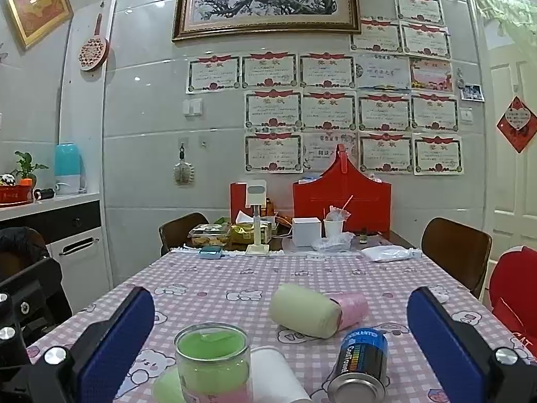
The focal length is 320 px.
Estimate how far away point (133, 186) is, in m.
1.58
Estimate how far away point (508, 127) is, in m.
1.91
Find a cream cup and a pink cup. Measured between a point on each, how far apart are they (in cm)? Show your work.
Cream cup: pixel (304, 309), depth ≈ 48.5 cm
Pink cup: pixel (352, 307), depth ≈ 50.9 cm
Offset across the image ≈ 8.5 cm
Depth offset = 50.9 − 48.5 = 2.4 cm
Total distance = √(offset across the image² + depth offset²) = √(8.5² + 2.4²) = 8.8 cm
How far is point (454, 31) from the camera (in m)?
1.35
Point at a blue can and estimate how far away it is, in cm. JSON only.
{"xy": [360, 370], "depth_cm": 30.3}
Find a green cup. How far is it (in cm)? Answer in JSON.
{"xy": [171, 394], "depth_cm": 28.2}
